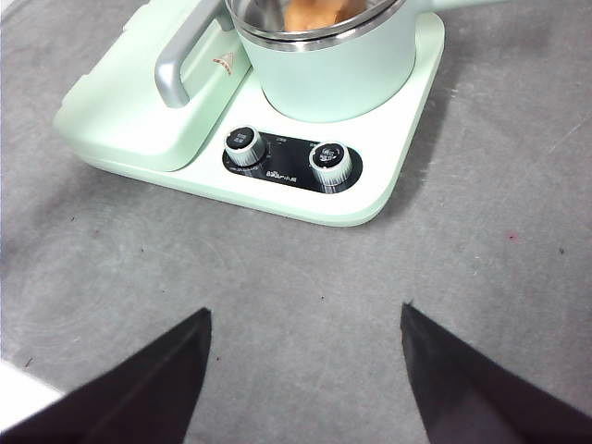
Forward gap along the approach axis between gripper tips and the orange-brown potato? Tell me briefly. Still 27.6 cm.
